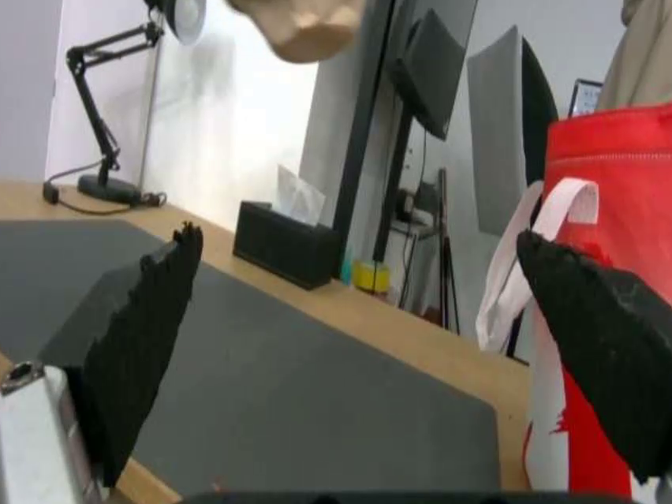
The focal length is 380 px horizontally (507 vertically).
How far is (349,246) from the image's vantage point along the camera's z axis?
1.295 metres

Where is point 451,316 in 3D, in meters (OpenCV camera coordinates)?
(0.905, 0.379, 3.007)

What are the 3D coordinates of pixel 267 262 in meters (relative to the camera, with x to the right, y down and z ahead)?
(-0.148, 0.016, 0.832)

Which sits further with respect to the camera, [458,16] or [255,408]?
[458,16]

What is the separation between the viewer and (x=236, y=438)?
36.0 cm

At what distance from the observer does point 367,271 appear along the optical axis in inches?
51.87

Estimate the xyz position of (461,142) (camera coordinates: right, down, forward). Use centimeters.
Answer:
(96.3, -63.4, 293.4)

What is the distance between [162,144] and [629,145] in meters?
1.181

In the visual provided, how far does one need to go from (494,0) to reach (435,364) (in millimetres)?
2867

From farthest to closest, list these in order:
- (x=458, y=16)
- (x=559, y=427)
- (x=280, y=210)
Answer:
(x=458, y=16) > (x=280, y=210) > (x=559, y=427)

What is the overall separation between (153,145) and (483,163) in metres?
1.568

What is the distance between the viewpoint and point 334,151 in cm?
112.6

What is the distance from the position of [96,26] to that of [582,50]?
2.888 meters

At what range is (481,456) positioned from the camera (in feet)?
1.503

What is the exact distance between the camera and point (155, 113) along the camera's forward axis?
1154mm

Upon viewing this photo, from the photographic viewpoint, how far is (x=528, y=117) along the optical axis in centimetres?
163.8

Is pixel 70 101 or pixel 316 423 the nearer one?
pixel 316 423

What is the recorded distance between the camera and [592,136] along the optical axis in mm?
251

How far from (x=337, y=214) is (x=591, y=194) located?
2.899 ft

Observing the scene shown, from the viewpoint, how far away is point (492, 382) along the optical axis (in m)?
0.636

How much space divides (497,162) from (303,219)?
132.3 cm

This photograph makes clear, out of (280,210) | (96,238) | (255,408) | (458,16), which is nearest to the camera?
(255,408)

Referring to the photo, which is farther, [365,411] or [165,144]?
[165,144]
